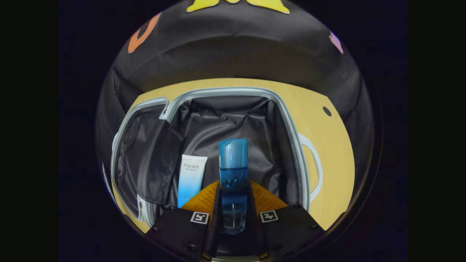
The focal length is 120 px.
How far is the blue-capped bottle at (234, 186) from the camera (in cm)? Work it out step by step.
Physical size ≈ 2.7 cm
Edge pixels: (220, 187), (246, 186)
Size in the image = √((246 - 220)² + (187 - 186)²) = 26 px
Distance from the camera = focal length · physical size / size in the image = 120 · 2.7 / 26 = 12.5 cm
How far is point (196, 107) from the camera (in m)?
0.292
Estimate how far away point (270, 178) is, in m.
0.220
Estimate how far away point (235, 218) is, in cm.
10.9
